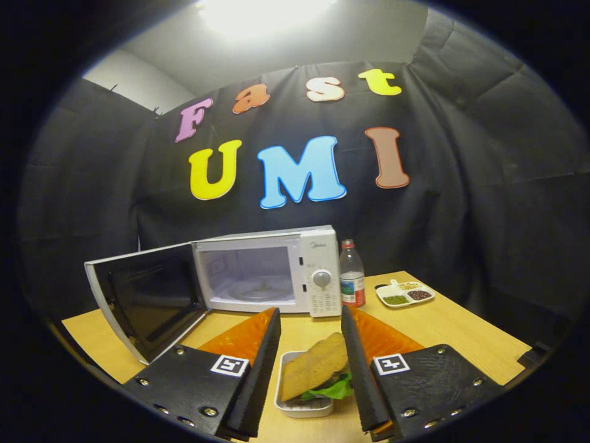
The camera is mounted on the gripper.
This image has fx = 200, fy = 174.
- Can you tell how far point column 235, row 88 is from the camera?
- 939 mm.
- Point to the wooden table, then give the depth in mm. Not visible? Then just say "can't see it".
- column 455, row 331, 229 mm
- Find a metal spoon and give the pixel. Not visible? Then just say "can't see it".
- can't see it
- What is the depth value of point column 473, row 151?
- 498 mm.
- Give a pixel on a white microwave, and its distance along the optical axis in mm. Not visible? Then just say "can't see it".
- column 317, row 271, 423 mm
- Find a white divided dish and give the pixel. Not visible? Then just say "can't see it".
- column 404, row 294
